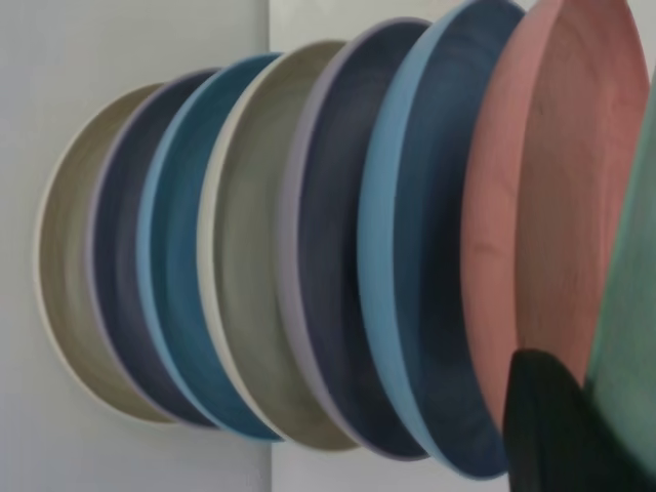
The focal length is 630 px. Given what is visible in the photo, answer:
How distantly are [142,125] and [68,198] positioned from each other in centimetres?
5.4

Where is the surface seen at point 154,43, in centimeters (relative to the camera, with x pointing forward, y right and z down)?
(40.5, -11.6, -13.5)

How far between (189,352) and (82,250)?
9.3cm

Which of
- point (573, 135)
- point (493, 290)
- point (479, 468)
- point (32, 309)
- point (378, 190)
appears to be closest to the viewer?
point (493, 290)

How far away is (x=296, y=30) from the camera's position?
473 millimetres

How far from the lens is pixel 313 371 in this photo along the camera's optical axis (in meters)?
0.228

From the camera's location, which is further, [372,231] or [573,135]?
[573,135]

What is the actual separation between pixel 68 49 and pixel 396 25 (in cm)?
19.9

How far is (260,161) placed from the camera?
0.926 feet

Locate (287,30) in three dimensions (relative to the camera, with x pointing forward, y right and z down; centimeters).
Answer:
(47.6, -3.6, -16.8)

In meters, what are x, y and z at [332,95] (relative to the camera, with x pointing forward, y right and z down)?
(0.249, -0.001, -0.063)

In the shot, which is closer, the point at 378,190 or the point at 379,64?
the point at 378,190

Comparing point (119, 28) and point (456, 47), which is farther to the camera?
point (119, 28)

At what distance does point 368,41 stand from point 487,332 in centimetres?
13.9

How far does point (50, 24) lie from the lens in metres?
0.353

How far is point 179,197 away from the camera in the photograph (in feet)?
0.944

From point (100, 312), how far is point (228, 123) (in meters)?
0.107

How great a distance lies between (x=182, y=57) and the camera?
422 millimetres

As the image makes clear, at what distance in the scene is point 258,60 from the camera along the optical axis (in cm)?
31.8

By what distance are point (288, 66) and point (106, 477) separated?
26.3 centimetres

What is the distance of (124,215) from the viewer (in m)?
0.307

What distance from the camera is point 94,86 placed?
370 mm

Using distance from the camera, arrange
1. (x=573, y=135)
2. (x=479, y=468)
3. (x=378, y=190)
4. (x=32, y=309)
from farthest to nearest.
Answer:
(x=32, y=309), (x=573, y=135), (x=479, y=468), (x=378, y=190)
